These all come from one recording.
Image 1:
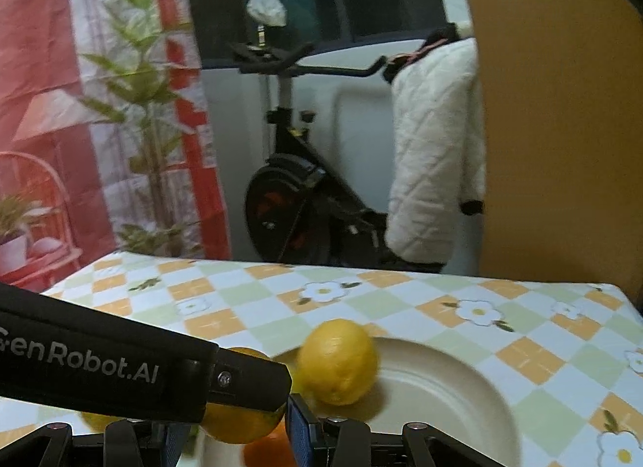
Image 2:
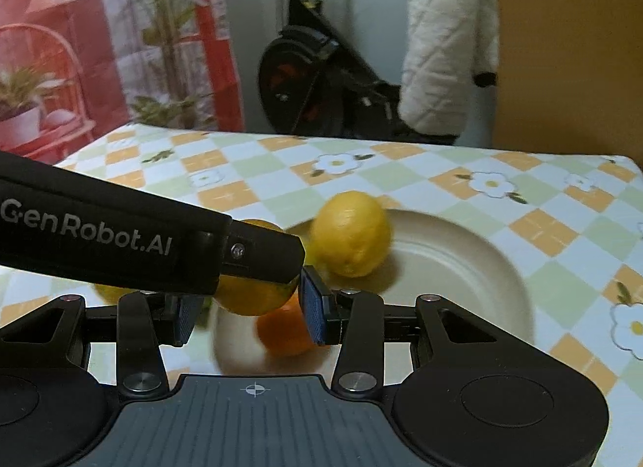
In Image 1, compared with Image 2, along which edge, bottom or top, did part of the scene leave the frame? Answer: Bottom
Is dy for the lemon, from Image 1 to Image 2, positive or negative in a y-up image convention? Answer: Positive
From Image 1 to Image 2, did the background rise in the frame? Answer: Yes
